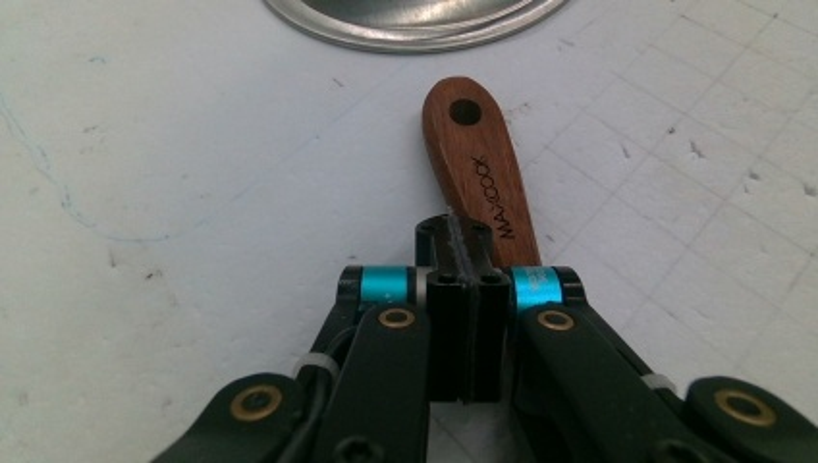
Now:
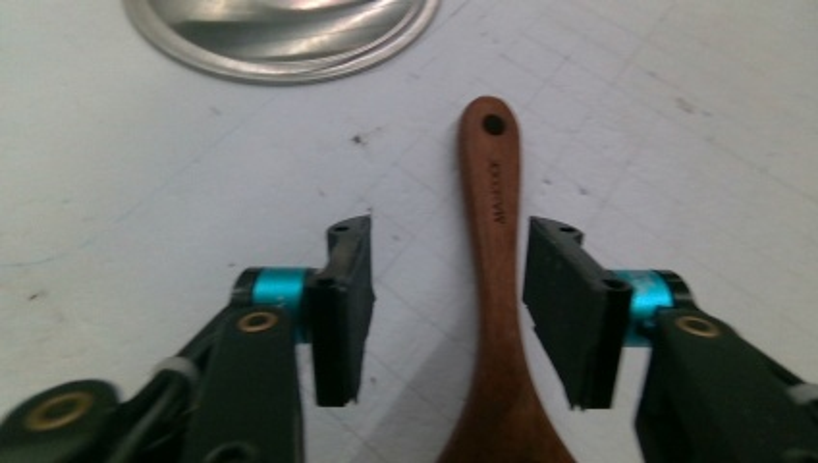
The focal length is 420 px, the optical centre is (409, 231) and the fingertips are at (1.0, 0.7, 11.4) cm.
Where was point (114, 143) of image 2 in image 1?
[234, 116]
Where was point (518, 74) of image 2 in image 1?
[705, 38]
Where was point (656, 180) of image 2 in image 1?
out of view
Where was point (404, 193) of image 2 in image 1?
[558, 183]
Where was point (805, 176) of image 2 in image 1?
out of view
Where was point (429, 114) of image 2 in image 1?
[588, 88]
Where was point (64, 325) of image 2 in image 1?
[177, 310]
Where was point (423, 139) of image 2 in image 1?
[581, 118]
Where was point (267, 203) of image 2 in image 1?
[393, 187]
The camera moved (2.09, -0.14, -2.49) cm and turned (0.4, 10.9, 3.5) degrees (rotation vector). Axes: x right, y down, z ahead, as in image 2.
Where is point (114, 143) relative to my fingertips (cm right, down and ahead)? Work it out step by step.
In image 1: (234, 116)
Lens distortion: small
Corrected for the turn = (234, 116) rotated by (-0.4, -10.9, -3.5) degrees = (124, 121)
Shift in y = 121 - 143 = -22 px
Pixels from centre = 121 - 231 = -110 px
Depth = (focal length * move down - pixels from centre * move ahead) / shift = (420 * (-0.14) - (-110) * (-2.49)) / (-22) = (-58.8 - 273.9) / (-22) = -332.7 / (-22) = 15.1 cm
Right of the camera = (x - centre x) * depth / focal length = (114 - 409) * 15.1 / 420 = -10.6 cm
Down from the camera = (y - centre y) * depth / focal length = (143 - 231) * 15.1 / 420 = -3.2 cm
Offset = (right, down, depth) - fingertips = (-10.6, -3.2, 15.1) - (1.0, 0.7, 11.4) = (-11.6, -3.9, 3.7) cm
If I closed now, would that point be between the fingertips? no
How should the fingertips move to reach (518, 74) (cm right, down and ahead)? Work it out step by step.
In image 1: (705, 38)
Lens distortion: small
Corrected for the turn = (705, 38) rotated by (-0.4, -10.9, -3.5) degrees = (587, 47)
Shift in x = 587 - 518 = 69 px
Pixels from centre = 587 - 409 = 178 px
Depth = (focal length * move right - pixels from centre * move ahead) / shift = (420 * 2.09 - 178 * (-2.49)) / 69 = (877.8 - (-443.22)) / 69 = 1321.02 / 69 = 19.1 cm
Right of the camera = (x - centre x) * depth / focal length = (518 - 409) * 19.1 / 420 = 5.0 cm
Down from the camera = (y - centre y) * depth / focal length = (74 - 231) * 19.1 / 420 = -7.1 cm
Offset = (right, down, depth) - fingertips = (5.0, -7.1, 19.1) - (1.0, 0.7, 11.4) = (4.0, -7.8, 7.7) cm
If I closed now, would that point be between the fingertips? no
